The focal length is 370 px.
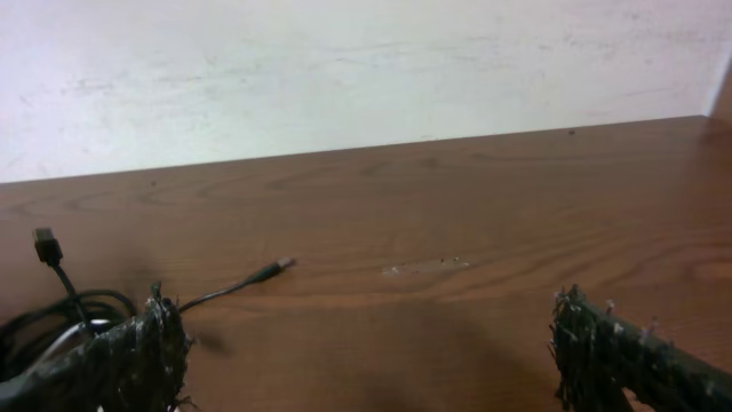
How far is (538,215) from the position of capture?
39.9 centimetres

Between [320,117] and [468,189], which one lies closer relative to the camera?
[468,189]

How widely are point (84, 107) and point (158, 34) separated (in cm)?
17.4

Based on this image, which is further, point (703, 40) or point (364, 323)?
point (703, 40)

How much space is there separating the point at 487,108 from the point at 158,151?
537 millimetres

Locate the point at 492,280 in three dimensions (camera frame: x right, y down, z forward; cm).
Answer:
(11.4, 6.7, 32.7)

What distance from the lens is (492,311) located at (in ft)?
0.977

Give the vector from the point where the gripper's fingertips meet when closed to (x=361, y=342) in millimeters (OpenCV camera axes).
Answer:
(0, 73, 194)

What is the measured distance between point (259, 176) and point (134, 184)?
0.215 meters

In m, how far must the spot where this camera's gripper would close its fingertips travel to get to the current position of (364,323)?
0.219

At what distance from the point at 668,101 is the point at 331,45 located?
1.761 feet

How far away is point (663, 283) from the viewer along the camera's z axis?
301 mm

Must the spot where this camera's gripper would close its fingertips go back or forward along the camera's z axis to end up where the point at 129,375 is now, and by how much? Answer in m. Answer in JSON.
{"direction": "back", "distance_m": 0.019}

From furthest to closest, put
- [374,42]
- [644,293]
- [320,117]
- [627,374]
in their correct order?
[320,117], [374,42], [644,293], [627,374]

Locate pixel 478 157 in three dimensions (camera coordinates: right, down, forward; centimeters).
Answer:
(16.7, -6.8, 53.5)

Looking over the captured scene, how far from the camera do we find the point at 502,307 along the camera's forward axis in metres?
0.301

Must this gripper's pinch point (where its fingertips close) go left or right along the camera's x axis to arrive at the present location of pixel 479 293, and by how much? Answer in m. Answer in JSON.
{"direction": "right", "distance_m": 0.100}

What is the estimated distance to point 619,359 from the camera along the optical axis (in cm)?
7.0

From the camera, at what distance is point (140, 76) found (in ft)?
1.791

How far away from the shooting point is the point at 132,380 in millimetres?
77

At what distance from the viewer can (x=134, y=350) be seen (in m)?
0.077

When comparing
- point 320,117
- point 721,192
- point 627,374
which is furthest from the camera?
point 320,117

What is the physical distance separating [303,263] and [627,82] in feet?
1.844

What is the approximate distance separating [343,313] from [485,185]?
253mm

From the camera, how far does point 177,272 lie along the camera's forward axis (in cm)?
39.2

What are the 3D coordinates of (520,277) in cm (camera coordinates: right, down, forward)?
(13.9, 6.4, 32.6)

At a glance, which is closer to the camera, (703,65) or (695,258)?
(695,258)
